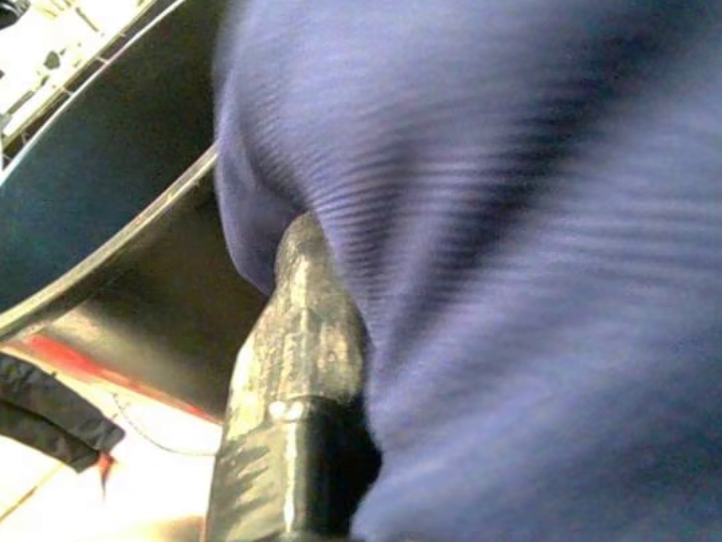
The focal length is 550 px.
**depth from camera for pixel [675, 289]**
Roughly 2.0 inches from the viewpoint.

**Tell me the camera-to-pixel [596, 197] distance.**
Approximately 2.2 inches.

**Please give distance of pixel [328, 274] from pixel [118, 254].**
Roughly 4.8 inches in a straight line.

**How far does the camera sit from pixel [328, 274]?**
Roughly 2.7 inches.

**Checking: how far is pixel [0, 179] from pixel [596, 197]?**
Looks like 15.7 inches.

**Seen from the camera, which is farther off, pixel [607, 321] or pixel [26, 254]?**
It's pixel [26, 254].

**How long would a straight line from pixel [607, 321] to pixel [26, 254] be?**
I get 14.5 inches.

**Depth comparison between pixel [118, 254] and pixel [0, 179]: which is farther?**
Farther: pixel [0, 179]

